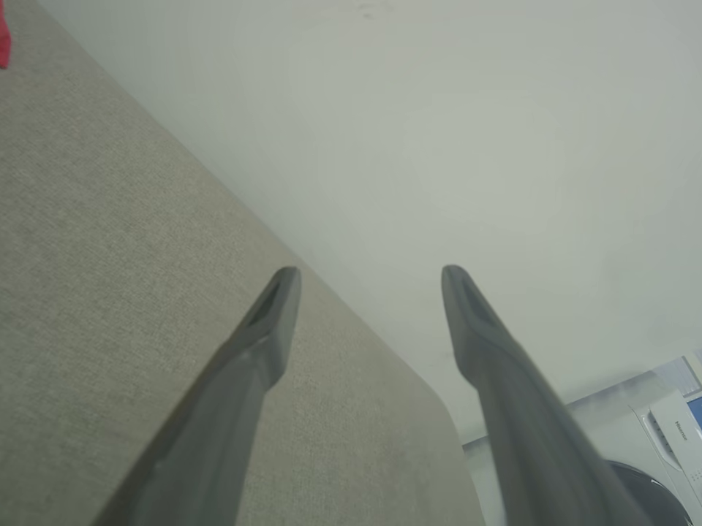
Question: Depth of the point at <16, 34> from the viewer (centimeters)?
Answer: 26.8 centimeters

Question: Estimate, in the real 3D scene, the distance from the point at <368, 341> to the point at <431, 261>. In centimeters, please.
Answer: 26.0 centimeters

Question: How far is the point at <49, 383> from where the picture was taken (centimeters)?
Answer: 17.8 centimeters

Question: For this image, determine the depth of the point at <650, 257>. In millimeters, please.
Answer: 773 millimeters

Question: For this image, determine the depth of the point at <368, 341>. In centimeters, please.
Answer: 54.1 centimeters

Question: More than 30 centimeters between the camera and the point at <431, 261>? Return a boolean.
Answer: true

